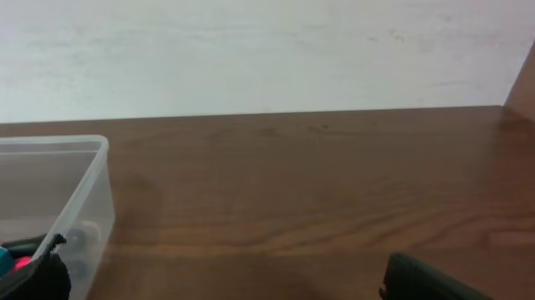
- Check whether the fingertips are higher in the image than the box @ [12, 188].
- no
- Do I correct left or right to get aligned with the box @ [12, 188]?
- left
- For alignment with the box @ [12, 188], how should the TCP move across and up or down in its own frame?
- left by 23.1cm, down by 10.6cm
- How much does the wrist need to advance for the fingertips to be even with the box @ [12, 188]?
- about 23.9cm
